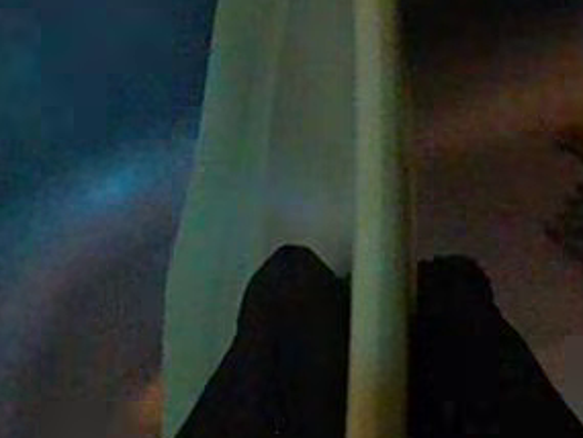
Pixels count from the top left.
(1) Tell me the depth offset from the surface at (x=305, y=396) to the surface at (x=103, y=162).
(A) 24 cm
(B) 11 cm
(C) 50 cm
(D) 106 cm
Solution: (A)
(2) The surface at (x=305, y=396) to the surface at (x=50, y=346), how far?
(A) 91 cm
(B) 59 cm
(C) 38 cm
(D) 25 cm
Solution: (D)
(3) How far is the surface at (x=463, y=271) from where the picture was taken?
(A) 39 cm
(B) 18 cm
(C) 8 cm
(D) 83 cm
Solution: (C)
